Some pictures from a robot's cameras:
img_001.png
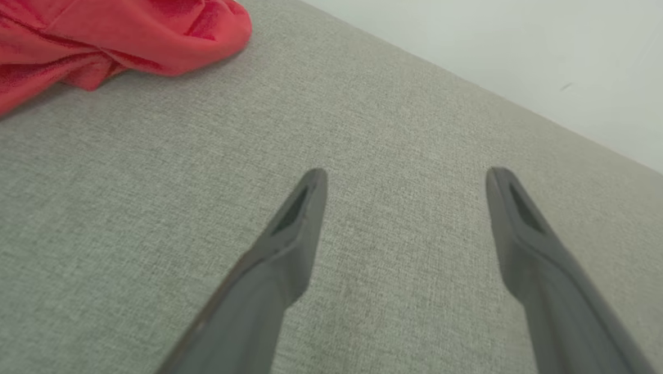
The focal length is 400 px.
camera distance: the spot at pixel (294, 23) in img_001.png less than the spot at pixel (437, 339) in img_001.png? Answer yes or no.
no
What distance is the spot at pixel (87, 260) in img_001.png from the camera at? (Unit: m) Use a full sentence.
Seen from the camera, the spot at pixel (87, 260) in img_001.png lies at a depth of 0.178 m.
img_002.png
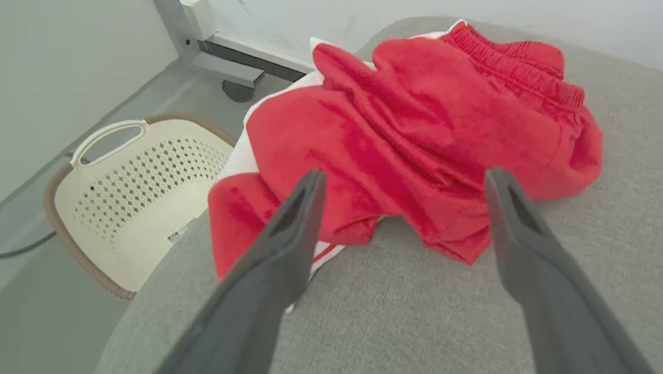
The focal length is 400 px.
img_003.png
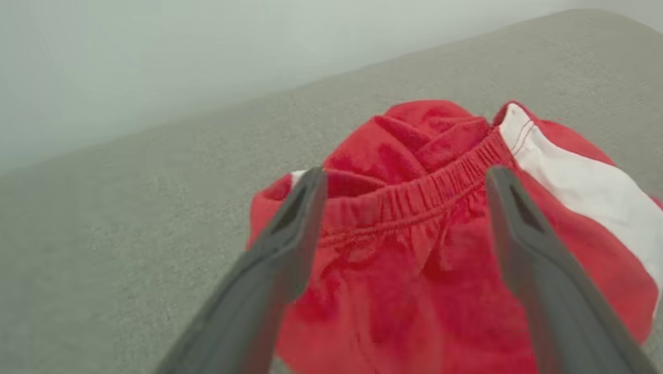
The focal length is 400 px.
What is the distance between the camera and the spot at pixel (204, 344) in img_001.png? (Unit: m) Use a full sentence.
The estimated depth of the spot at pixel (204, 344) in img_001.png from the camera is 0.067 m.
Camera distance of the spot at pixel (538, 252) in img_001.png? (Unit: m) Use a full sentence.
The depth at the spot at pixel (538, 252) in img_001.png is 0.073 m.
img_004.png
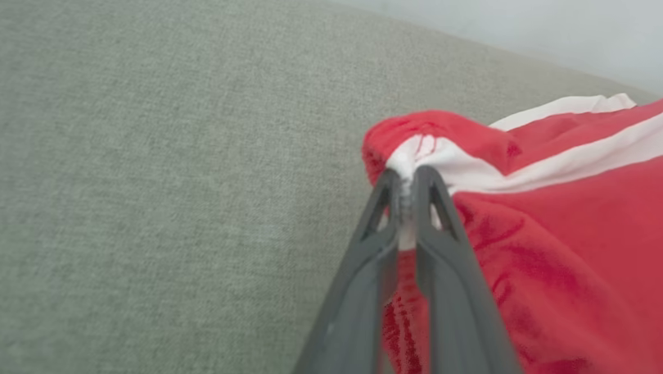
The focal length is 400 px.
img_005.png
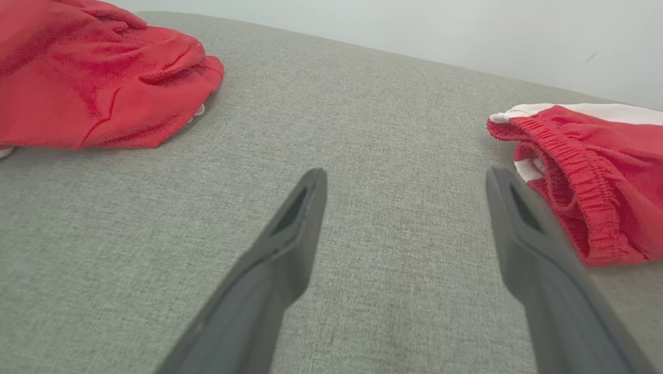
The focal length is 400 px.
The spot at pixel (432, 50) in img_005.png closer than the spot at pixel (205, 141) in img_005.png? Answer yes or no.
no
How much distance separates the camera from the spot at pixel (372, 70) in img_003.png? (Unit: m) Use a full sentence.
The camera is separated from the spot at pixel (372, 70) in img_003.png by 0.416 m.
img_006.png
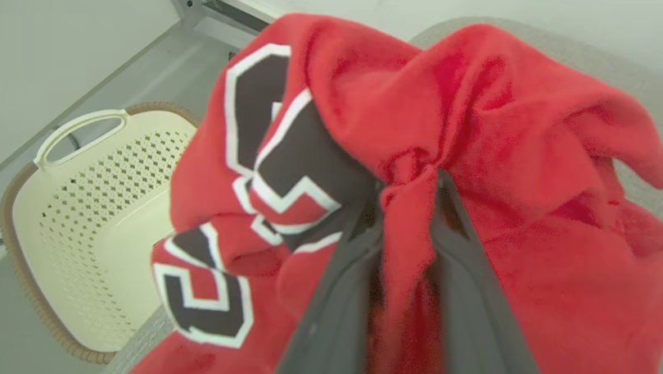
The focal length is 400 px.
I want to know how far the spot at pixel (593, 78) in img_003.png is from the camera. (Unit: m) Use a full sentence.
In camera coordinates, the spot at pixel (593, 78) in img_003.png has a depth of 0.380 m.
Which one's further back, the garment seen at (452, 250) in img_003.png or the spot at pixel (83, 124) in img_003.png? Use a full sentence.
Measured from the camera, the farther of the garment seen at (452, 250) in img_003.png and the spot at pixel (83, 124) in img_003.png is the spot at pixel (83, 124) in img_003.png.
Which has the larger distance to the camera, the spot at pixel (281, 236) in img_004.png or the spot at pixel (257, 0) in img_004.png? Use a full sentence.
Of the spot at pixel (281, 236) in img_004.png and the spot at pixel (257, 0) in img_004.png, the one sitting further away is the spot at pixel (257, 0) in img_004.png.
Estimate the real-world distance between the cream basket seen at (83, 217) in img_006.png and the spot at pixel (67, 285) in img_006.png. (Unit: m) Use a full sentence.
The spot at pixel (67, 285) in img_006.png lies at a distance from the cream basket seen at (83, 217) in img_006.png of about 0.100 m.
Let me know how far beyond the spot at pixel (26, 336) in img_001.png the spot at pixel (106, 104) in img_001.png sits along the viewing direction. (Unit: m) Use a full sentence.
Relative to the spot at pixel (26, 336) in img_001.png, the spot at pixel (106, 104) in img_001.png is further back by 0.073 m.
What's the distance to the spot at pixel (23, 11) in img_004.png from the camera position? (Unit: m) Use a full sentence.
The distance from the camera to the spot at pixel (23, 11) in img_004.png comes out to 0.205 m.
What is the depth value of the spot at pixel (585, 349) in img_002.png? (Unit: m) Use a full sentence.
Measured from the camera, the spot at pixel (585, 349) in img_002.png is 0.058 m away.
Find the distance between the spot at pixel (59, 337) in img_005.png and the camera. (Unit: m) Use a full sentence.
From the look of it, the spot at pixel (59, 337) in img_005.png is 0.181 m from the camera.
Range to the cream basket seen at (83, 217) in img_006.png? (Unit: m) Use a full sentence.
The z-distance from the camera to the cream basket seen at (83, 217) in img_006.png is 0.607 m.
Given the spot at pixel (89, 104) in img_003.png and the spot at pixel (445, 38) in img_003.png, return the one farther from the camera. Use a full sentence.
Looking at the spot at pixel (89, 104) in img_003.png and the spot at pixel (445, 38) in img_003.png, the one further back is the spot at pixel (445, 38) in img_003.png.
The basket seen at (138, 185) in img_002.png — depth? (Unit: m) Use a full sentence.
The basket seen at (138, 185) in img_002.png has a depth from the camera of 0.704 m.
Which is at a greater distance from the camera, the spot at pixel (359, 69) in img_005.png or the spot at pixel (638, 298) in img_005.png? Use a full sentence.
Comparing the spot at pixel (359, 69) in img_005.png with the spot at pixel (638, 298) in img_005.png, the object at greater depth is the spot at pixel (359, 69) in img_005.png.
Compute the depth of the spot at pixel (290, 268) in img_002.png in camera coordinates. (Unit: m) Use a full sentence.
Looking through the camera, the spot at pixel (290, 268) in img_002.png is about 0.086 m away.
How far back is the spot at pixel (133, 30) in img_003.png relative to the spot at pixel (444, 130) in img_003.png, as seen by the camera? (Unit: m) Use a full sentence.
The distance from the camera to the spot at pixel (133, 30) in img_003.png exceeds that to the spot at pixel (444, 130) in img_003.png by 0.213 m.
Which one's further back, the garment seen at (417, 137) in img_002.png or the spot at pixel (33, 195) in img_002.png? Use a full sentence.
For the garment seen at (417, 137) in img_002.png versus the spot at pixel (33, 195) in img_002.png, the deeper object is the spot at pixel (33, 195) in img_002.png.
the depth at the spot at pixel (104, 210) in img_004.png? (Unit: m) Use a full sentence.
Along the camera's viewing axis, the spot at pixel (104, 210) in img_004.png is 0.154 m out.
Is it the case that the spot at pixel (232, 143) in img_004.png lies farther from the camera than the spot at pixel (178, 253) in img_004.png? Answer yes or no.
yes
